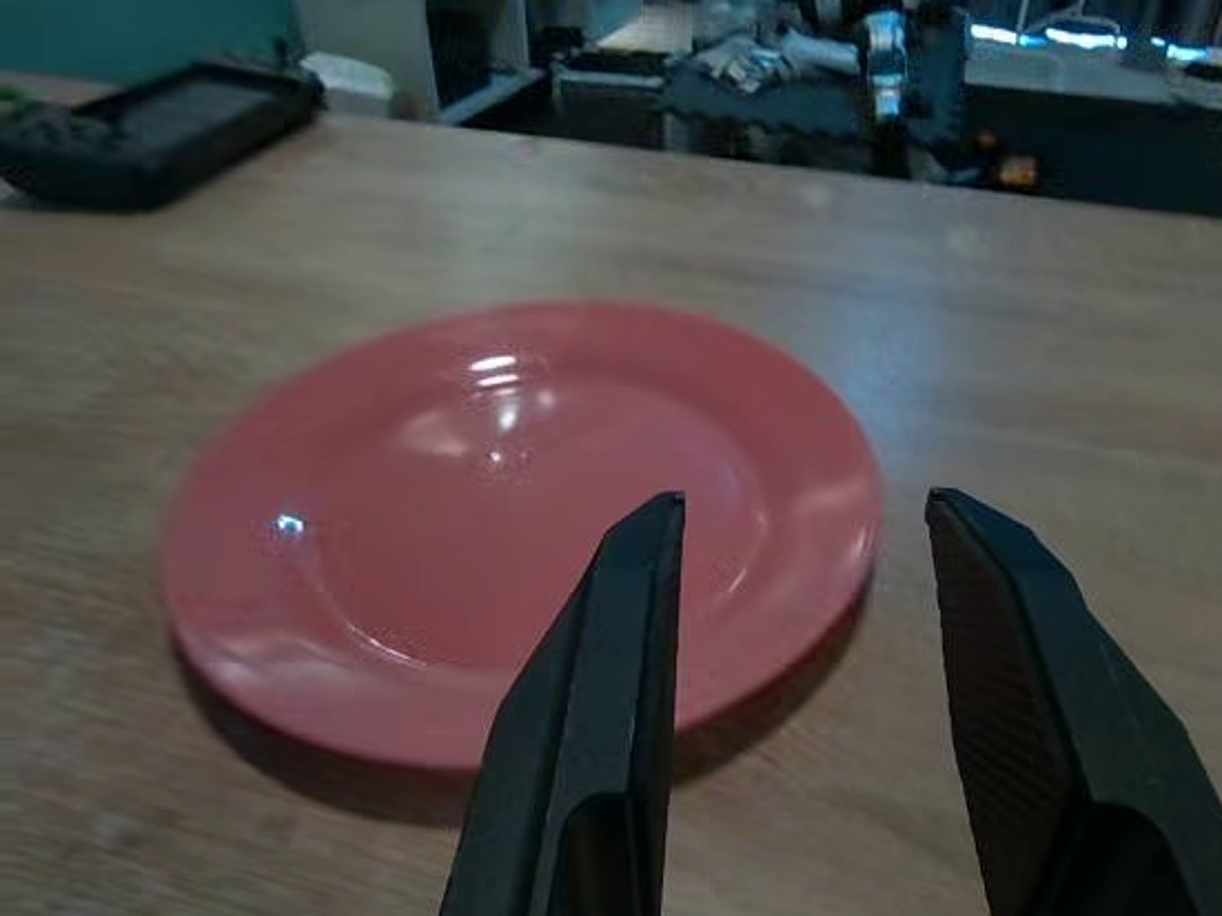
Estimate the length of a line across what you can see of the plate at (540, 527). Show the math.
True size ≈ 19.3 cm
Edges: (168, 599), (873, 464)
Apparent size = √((873 − 168)² + (599 − 464)²) = 718 px
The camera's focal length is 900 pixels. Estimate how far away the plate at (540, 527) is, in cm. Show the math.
Depth = focal length × true size / apparent size = 900 × 19.3 / 718 = 24.2 cm
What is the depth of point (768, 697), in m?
0.22
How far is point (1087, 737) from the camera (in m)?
0.07
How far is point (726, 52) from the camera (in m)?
1.50
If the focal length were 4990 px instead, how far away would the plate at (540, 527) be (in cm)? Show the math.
Depth = focal length × true size / apparent size = 4990 × 19.3 / 718 = 134.1 cm
